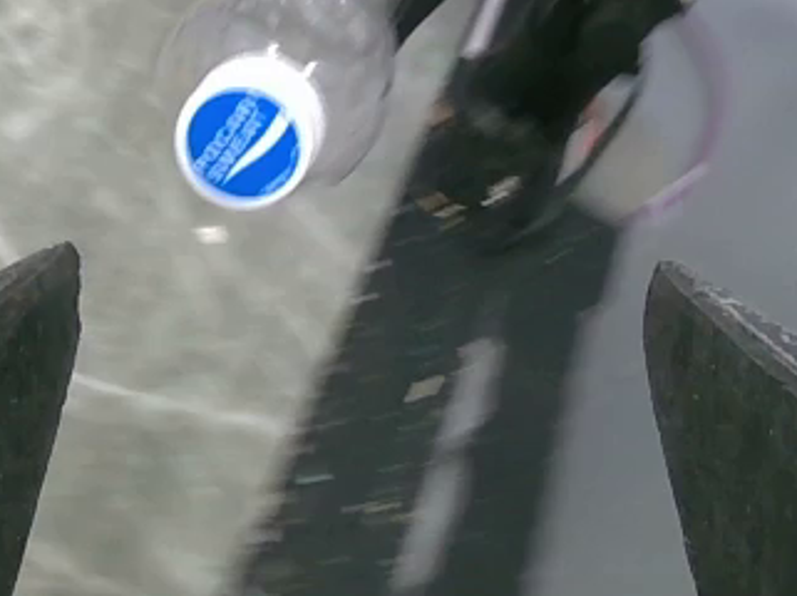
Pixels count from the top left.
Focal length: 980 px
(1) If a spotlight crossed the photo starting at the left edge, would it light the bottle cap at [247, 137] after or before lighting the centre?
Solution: Before.
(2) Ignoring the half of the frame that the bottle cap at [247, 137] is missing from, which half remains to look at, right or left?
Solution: Left.
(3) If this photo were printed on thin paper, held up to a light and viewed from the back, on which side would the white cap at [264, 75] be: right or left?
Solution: Right.
